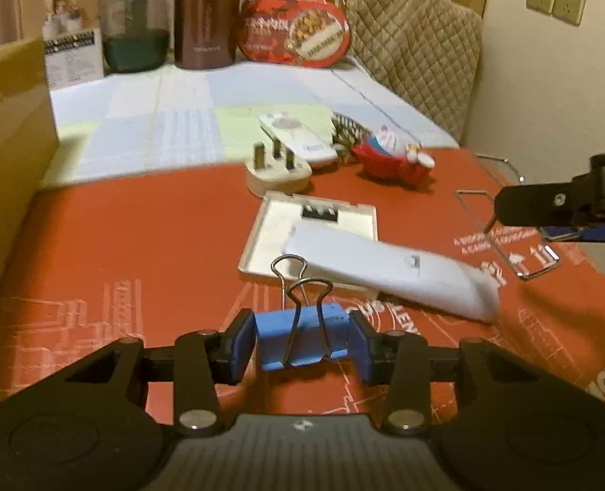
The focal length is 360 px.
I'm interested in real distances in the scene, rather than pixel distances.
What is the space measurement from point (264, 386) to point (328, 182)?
0.652 feet

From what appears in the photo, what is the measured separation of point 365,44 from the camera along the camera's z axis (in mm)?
662

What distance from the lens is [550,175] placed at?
720 millimetres

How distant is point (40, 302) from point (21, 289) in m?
0.02

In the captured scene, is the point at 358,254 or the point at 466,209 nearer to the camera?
the point at 358,254

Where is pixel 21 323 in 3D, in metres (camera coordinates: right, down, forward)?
(-0.174, 0.051, 0.166)

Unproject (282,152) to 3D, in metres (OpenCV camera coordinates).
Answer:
(-0.017, -0.081, 0.301)

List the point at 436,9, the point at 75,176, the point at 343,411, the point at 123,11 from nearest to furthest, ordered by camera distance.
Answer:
the point at 343,411, the point at 75,176, the point at 123,11, the point at 436,9

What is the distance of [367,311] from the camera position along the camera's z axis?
0.21m

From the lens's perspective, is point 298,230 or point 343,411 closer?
point 343,411

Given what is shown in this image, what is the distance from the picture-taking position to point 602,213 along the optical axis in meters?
0.08

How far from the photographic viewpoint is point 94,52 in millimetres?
452

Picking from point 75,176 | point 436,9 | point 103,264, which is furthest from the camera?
point 436,9

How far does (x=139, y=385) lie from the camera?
0.08 metres

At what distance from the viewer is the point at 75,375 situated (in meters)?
0.07

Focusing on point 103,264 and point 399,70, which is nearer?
point 103,264

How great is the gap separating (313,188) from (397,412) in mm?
256

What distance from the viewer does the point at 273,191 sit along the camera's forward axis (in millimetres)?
283

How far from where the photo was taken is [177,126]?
0.37 m

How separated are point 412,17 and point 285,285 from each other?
73.8cm

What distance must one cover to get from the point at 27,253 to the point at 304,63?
54.4 cm

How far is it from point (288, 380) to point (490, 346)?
0.11 m

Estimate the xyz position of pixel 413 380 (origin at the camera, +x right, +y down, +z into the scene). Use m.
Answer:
(0.026, 0.032, 0.075)
